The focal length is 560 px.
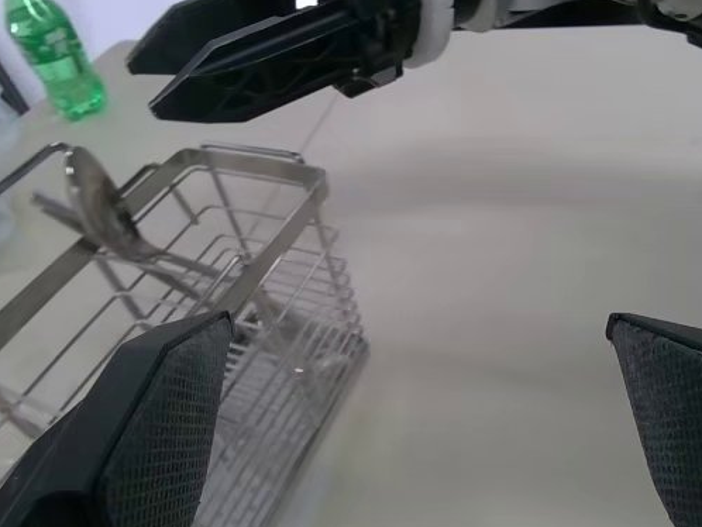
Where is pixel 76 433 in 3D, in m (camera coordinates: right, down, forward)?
(-0.030, 0.019, 0.062)

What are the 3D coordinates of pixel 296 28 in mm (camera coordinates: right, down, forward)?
(-17, -74, 180)

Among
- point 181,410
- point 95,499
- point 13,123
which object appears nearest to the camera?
point 95,499

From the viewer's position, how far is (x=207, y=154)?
26.7 cm

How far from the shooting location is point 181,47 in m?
0.228

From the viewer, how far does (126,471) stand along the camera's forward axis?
0.201 ft

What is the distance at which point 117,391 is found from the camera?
67 mm

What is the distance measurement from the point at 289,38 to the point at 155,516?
0.151 meters

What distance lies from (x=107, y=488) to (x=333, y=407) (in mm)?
259

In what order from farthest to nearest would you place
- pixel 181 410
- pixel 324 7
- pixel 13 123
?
pixel 13 123 > pixel 324 7 > pixel 181 410

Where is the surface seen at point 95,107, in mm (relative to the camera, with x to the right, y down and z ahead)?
(-293, -178, 656)

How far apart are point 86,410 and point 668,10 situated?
248mm

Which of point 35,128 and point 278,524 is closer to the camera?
point 278,524

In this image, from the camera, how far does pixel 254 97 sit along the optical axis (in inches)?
7.16

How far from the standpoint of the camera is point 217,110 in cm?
18.1

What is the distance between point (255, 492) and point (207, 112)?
189 millimetres

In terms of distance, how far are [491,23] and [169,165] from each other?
154 mm

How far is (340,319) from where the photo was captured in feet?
1.048

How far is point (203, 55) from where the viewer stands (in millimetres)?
173

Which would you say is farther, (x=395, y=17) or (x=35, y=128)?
(x=35, y=128)

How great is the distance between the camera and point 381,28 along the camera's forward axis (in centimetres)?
19.3

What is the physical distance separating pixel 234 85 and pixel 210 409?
118 mm

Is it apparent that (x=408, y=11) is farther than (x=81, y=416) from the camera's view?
Yes
